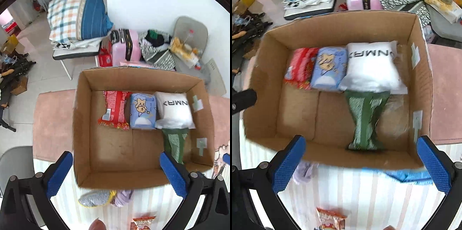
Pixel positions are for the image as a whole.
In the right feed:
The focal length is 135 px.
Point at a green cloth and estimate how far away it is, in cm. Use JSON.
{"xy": [366, 118], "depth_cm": 20.1}
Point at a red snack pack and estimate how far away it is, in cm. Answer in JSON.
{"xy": [299, 65], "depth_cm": 25.6}
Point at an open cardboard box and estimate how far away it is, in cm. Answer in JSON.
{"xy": [422, 72], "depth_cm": 18.7}
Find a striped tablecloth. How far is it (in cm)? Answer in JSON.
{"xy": [372, 191], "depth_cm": 23.1}
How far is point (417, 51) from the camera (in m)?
0.202
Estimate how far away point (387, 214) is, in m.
0.216
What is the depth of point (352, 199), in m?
0.232
